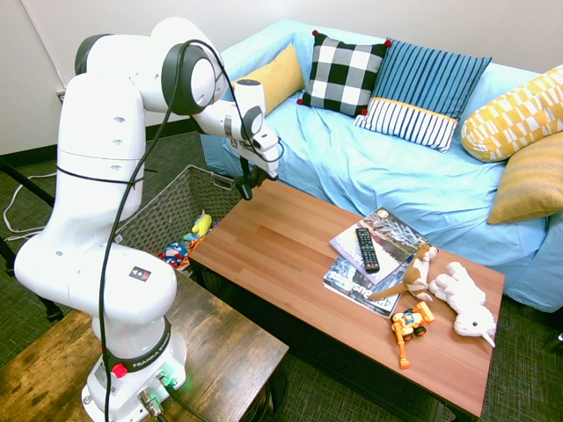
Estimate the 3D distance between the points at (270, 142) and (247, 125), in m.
0.13
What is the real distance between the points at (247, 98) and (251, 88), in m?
0.03
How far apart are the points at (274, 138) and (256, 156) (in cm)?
8.4
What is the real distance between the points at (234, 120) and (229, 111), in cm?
3.0
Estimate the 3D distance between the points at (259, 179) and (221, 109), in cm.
30.5
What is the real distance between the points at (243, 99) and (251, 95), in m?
0.03
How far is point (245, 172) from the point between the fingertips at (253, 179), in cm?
3.6
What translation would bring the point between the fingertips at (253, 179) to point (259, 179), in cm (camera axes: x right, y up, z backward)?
2.0, -0.3, 4.0
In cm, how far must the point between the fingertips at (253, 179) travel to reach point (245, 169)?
4.6
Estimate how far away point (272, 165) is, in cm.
109.3
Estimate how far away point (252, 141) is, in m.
1.05
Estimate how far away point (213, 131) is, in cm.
96.6
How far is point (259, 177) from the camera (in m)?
1.17
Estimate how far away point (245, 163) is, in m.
1.19
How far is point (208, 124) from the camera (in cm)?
95.2
